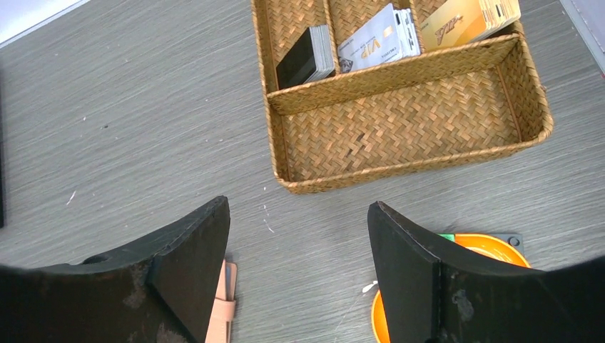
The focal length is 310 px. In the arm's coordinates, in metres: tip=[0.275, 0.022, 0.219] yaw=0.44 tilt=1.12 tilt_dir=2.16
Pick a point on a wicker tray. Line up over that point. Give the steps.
Wicker tray: pixel (441, 108)
Going straight down, the gripper lands at: (354, 226)
Offset right in the picture ≈ 0.100 m
Offset up in the picture ≈ 0.128 m
Picture right, in the arm's axes = (cos(yaw), sin(yaw)) = (cos(0.44), sin(0.44)) = (0.905, 0.426)
Picture up, in the arm's axes = (-sin(yaw), cos(yaw)) = (-0.426, 0.905)
Move = offset right × picture right + offset up × picture up = 0.100 × (0.905, 0.426) + 0.128 × (-0.426, 0.905) = (0.036, 0.158) m
Target = tip + move = (0.275, 0.022) + (0.036, 0.158) = (0.311, 0.180) m
Distance to move = √(0.036² + 0.158²) = 0.162 m
Lined up to begin with (within 0.02 m)? 0.162 ≥ 0.02, so no
